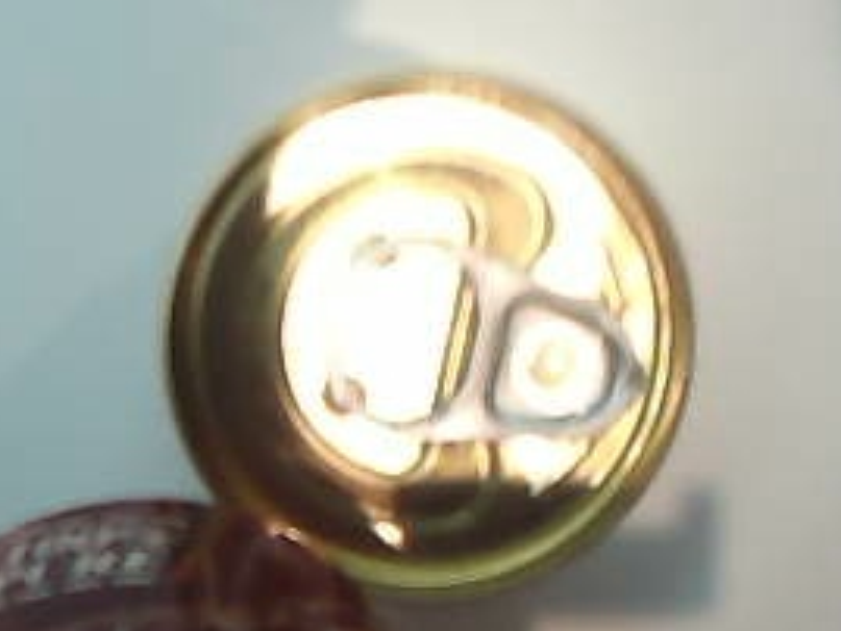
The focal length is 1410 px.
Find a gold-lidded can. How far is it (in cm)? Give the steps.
Pixel: (433, 304)
Opposite edges: (213, 197), (657, 461)
Apparent size = √((657 − 213)² + (461 − 197)²) = 517 px
Real size ≈ 5.4 cm
Depth = focal length × real size / apparent size = 1410 × 5.4 / 517 = 14.7 cm
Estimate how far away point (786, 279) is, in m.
0.218
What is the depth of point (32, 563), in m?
0.121
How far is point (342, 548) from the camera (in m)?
0.150
